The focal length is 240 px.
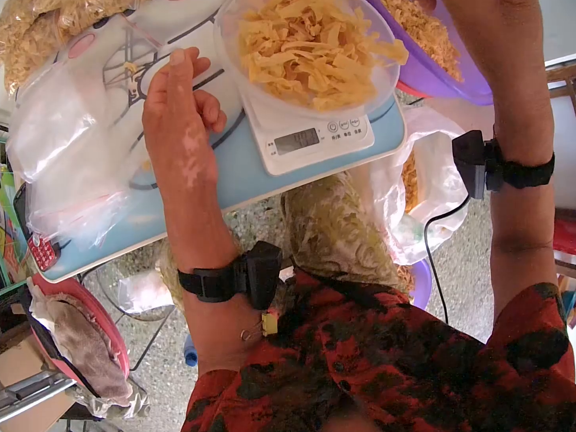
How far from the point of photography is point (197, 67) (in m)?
0.196

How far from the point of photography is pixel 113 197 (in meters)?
0.222

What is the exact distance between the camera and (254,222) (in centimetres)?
79.3

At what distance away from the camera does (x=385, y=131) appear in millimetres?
288

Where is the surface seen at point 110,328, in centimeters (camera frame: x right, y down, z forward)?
(-32.2, 20.8, 31.9)

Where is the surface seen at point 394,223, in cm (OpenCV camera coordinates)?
(20.5, 1.5, 43.7)

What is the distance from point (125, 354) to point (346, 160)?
0.524 m

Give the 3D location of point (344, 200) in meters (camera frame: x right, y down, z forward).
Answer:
(0.083, -0.023, 0.352)

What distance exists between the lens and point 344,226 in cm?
35.6

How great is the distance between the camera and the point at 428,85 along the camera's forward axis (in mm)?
311

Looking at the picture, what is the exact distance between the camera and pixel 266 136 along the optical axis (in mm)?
240

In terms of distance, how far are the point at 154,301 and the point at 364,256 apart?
66.2 cm

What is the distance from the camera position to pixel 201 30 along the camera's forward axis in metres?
0.228

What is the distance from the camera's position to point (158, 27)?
229 mm
